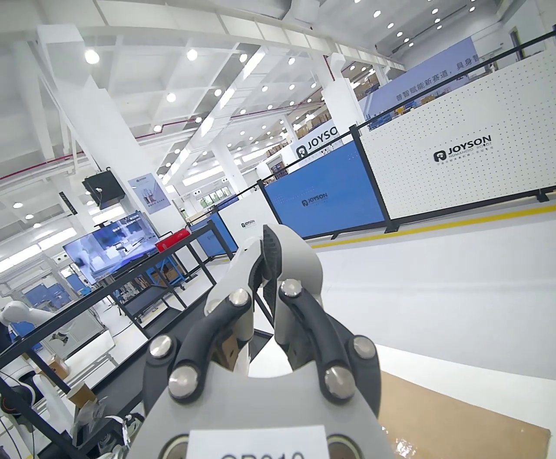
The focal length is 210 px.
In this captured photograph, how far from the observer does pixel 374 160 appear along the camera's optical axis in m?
2.095

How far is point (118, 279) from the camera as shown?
0.637 meters

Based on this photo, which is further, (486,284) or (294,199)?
(294,199)

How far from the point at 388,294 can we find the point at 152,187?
3.904 meters

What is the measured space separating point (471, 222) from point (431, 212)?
0.320 metres

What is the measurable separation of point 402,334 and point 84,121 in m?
4.868

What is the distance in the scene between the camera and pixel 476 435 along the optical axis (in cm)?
21.7

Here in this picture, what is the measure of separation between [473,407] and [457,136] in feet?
6.901

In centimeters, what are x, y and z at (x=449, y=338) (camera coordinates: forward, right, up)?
(103.3, 89.1, -54.4)

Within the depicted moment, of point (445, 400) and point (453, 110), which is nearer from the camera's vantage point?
point (445, 400)

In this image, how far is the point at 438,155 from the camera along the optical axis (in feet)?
5.794

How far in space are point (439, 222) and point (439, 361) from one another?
2061 millimetres

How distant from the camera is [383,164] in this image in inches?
81.37

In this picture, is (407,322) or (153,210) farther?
(153,210)

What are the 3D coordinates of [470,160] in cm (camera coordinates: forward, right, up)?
(164.2, 161.6, 58.6)

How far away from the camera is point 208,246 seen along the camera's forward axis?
13.508ft

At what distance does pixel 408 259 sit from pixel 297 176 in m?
1.534

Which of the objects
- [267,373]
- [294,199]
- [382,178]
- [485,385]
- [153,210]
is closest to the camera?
[485,385]

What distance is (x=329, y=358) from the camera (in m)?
0.062

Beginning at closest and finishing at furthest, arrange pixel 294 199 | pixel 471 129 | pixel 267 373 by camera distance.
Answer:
pixel 267 373, pixel 471 129, pixel 294 199

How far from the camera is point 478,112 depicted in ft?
4.821

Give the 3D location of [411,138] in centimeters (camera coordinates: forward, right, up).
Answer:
(182.6, 122.6, 83.4)

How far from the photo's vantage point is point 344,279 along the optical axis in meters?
1.950
